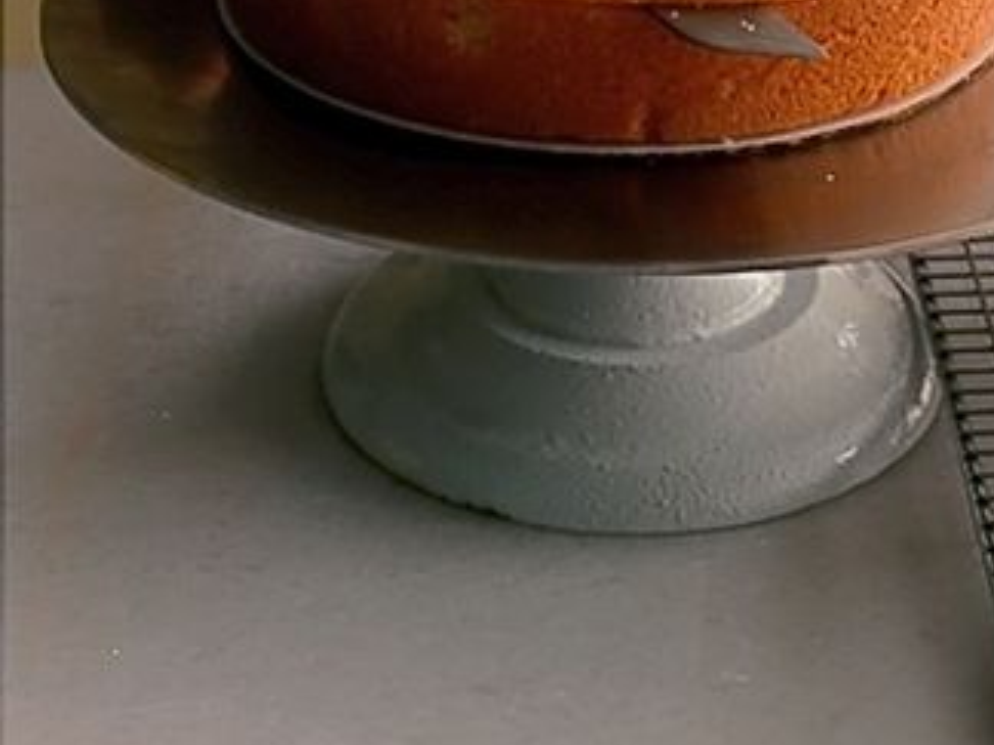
From the camera, how far is the metal cake stand top? Report lengths in centimeters.
Answer: 103.6 centimetres
If I drew a straight line from the metal cake stand top at <661, 213> to the white pedestal base at <630, 390>, how long would it be? Report lengths in centimeters.
Answer: 13.0 centimetres
What's the depth of the white pedestal base in this frame? Report lengths in centimeters.
Answer: 115.5 centimetres
Please report the distance between the lens and the surface at <283, 433>. Report lengths in centimeters.
Answer: 118.3 centimetres
Say the depth of the surface at <805, 13>. Report lengths in centimeters.
Answer: 105.7 centimetres
how far away is the surface at <280, 4> from the camera in this shot
Report lengths in centimeters.
Answer: 109.2 centimetres
